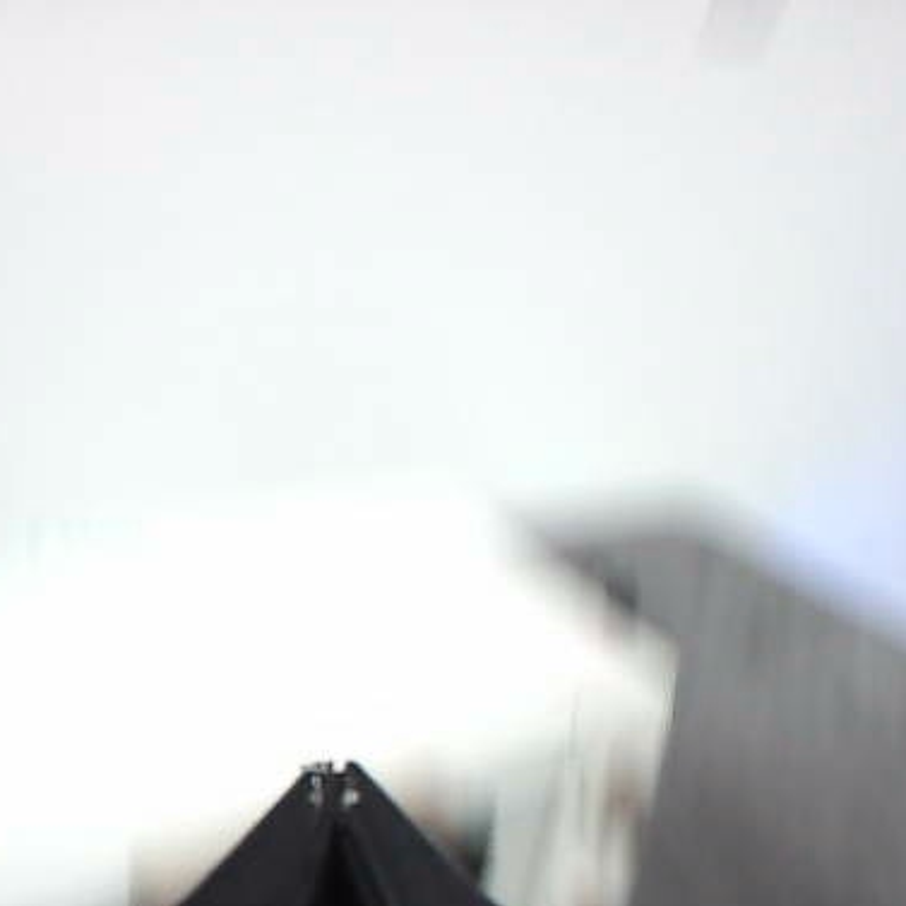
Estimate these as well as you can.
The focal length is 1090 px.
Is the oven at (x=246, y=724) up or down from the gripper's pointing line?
Down
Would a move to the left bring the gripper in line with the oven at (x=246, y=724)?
Yes
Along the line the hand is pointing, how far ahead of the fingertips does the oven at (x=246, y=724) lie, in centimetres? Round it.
28 cm
